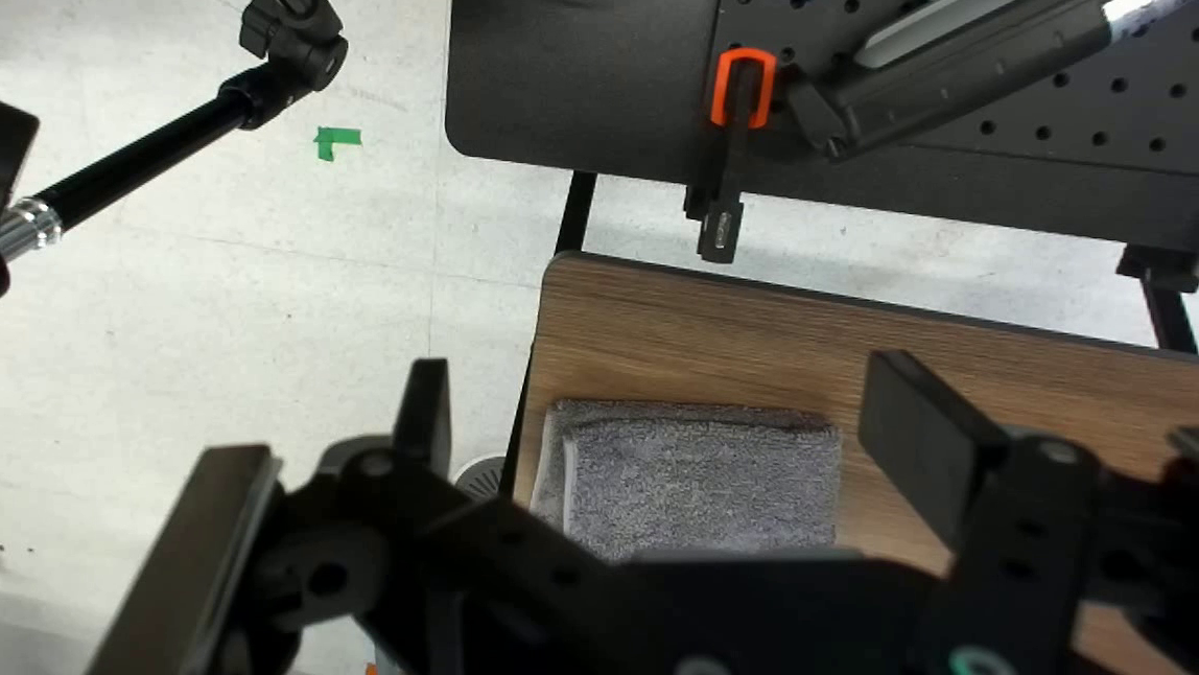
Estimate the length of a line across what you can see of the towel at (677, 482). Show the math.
True size ≈ 18.4 cm
Endpoints: (536, 477), (838, 488)
Size in pixels = √((838 - 536)² + (488 - 477)²) = 302 px
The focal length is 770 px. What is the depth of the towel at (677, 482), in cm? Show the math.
Depth = focal length · true size / size in pixels = 770 · 18.4 / 302 = 46.9 cm
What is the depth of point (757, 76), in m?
0.392
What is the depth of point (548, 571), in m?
0.084
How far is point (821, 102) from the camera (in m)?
0.363
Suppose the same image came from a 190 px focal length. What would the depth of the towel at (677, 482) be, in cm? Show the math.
Depth = focal length · true size / size in pixels = 190 · 18.4 / 302 = 11.6 cm
